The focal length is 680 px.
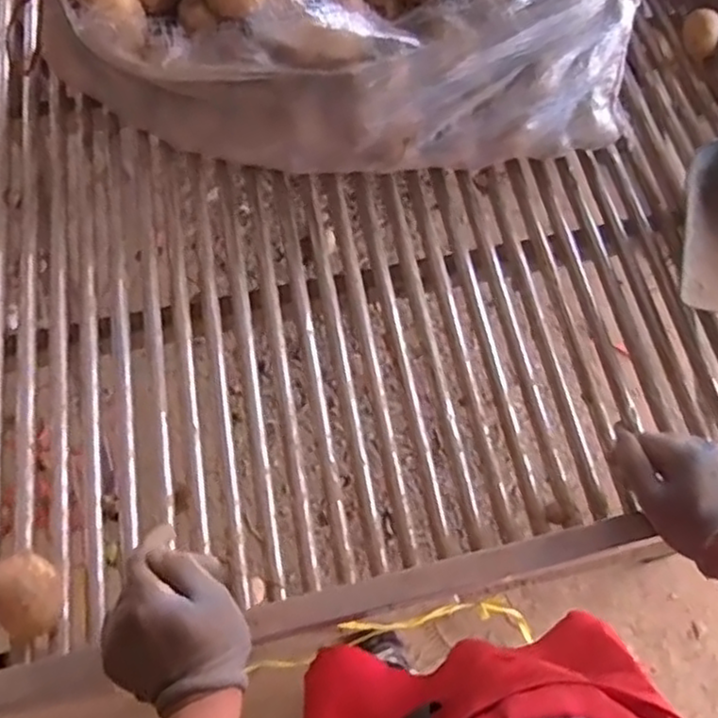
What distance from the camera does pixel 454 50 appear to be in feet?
2.228

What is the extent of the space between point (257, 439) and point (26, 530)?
217 mm

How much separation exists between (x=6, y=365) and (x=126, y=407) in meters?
0.136

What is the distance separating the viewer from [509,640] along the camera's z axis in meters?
1.390

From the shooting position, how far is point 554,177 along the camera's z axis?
0.786 metres

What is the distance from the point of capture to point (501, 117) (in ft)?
2.318

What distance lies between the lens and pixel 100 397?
72.0cm

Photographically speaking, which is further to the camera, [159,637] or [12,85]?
[12,85]

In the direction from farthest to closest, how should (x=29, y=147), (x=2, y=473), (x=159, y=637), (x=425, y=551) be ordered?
(x=425, y=551), (x=29, y=147), (x=2, y=473), (x=159, y=637)

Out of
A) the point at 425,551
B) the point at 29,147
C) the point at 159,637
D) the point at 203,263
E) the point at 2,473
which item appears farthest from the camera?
the point at 425,551

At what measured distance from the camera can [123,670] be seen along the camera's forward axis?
1.782 ft

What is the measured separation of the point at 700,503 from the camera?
530 millimetres

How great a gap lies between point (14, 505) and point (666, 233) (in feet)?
2.398

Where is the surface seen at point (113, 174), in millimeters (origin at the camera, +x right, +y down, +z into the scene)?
(-282, -217, 824)

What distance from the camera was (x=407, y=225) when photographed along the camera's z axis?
76.6 cm

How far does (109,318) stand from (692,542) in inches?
23.89

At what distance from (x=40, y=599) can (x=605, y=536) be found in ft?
1.555

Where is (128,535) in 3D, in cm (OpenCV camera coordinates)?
(-20.7, 16.0, 66.3)

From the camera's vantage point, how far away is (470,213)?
2.538 ft

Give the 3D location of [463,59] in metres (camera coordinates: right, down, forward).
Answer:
(0.109, -0.309, 0.681)

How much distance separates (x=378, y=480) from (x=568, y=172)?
0.886m

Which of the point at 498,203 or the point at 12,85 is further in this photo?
the point at 12,85

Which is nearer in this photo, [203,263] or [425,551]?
[203,263]
